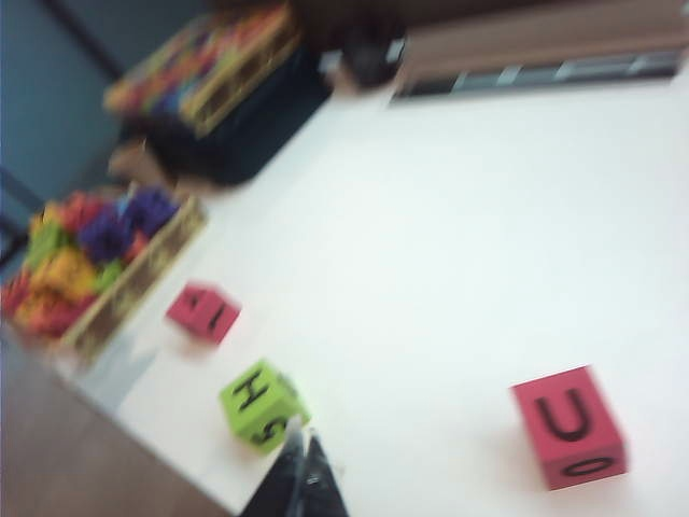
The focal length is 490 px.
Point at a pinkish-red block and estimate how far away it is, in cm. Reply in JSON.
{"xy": [575, 436], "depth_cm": 28.2}
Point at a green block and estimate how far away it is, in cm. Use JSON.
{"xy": [259, 403], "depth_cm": 40.6}
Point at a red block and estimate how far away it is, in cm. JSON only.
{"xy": [199, 309], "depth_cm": 52.9}
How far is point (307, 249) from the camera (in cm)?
59.6
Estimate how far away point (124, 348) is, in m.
0.63
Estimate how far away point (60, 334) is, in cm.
65.2
